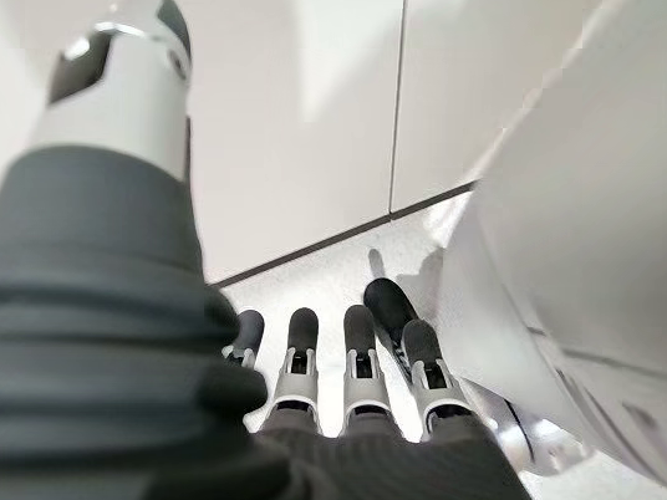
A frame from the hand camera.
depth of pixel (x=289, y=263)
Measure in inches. 21.8
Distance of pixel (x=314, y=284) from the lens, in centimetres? 54.3
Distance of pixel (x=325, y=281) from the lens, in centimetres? 54.4
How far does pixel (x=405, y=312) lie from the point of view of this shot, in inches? 20.4
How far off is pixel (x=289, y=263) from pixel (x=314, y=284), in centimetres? 4.8
